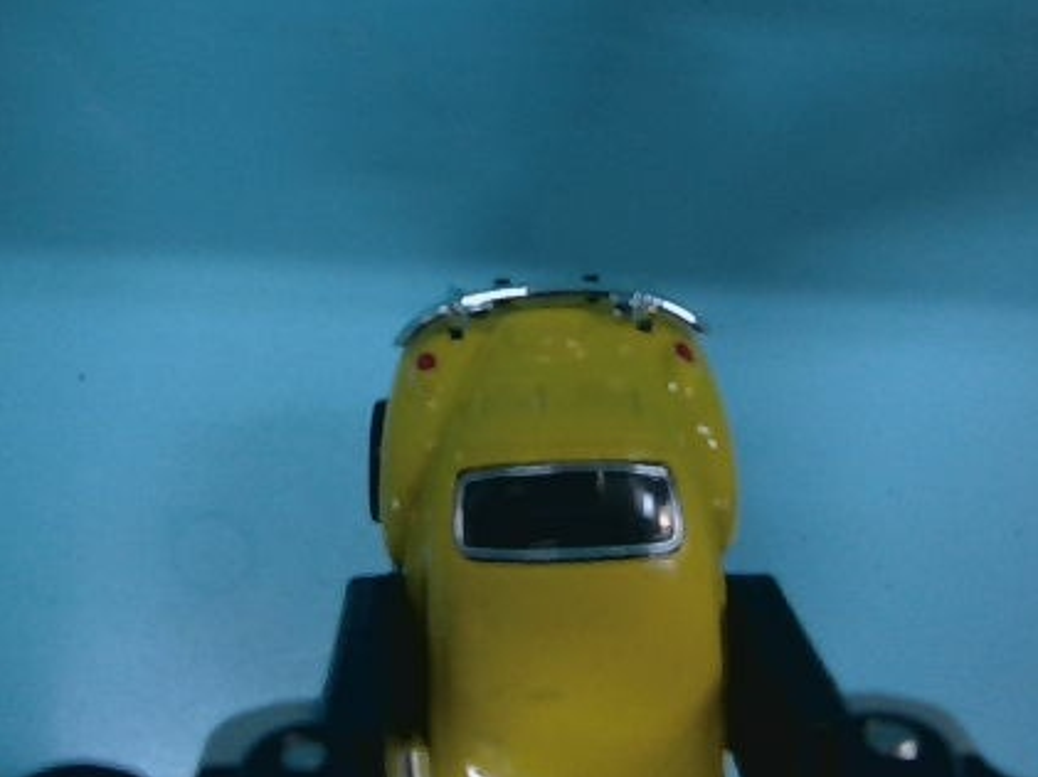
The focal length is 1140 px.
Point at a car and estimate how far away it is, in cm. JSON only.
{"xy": [555, 487], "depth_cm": 12.8}
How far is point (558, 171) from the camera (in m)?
0.19
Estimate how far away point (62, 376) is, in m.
0.20
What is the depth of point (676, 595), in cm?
12.6
